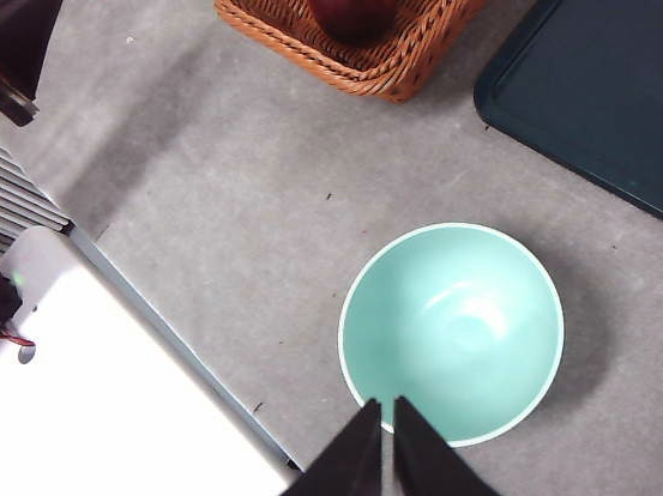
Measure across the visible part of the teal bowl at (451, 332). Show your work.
True size ≈ 11.8 cm
Edges: (342, 305), (560, 360)
Apparent size = sqrt((560 - 342)^2 + (360 - 305)^2) = 225 px
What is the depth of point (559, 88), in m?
0.358
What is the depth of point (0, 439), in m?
0.438
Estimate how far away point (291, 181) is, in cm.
41.3
